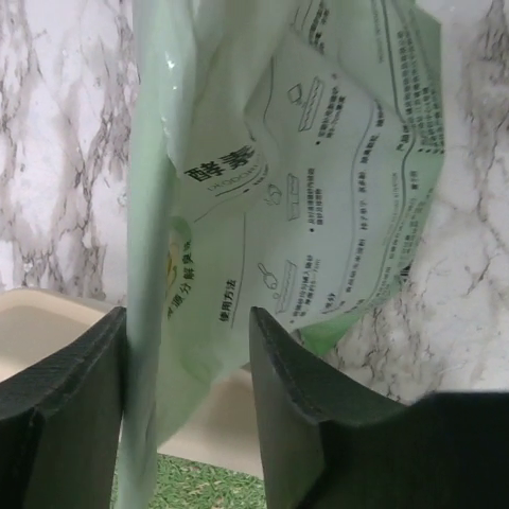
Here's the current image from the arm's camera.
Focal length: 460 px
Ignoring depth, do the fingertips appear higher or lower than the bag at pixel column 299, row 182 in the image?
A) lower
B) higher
A
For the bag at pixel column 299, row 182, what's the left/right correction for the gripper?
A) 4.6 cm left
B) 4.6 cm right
B
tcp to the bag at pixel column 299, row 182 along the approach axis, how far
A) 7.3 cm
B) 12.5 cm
A
